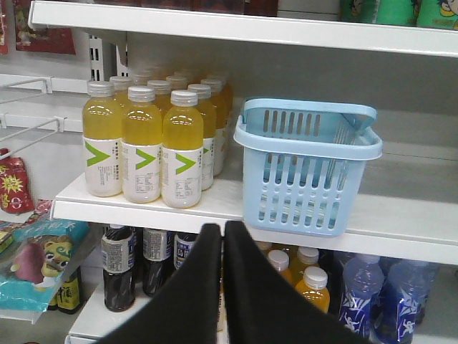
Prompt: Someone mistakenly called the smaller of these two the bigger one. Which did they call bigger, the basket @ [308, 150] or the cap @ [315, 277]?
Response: the cap

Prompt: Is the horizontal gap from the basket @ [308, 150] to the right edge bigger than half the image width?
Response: no

